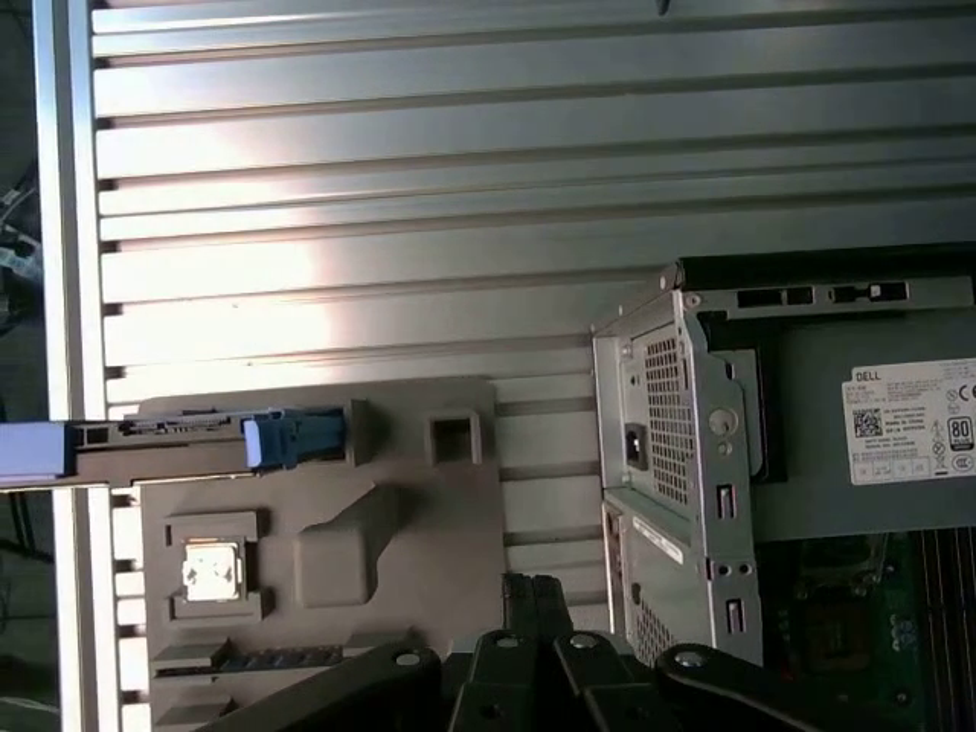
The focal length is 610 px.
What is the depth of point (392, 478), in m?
0.367
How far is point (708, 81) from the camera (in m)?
0.386
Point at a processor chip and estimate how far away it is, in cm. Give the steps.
Location: (211, 565)
Opposite edges: (182, 571), (241, 571)
Size in the image = 241 - 182 = 59 px
Actual size ≈ 3.5 cm
Depth = focal length × actual size / size in the image = 610 × 3.5 / 59 = 36.2 cm
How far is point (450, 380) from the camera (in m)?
0.373
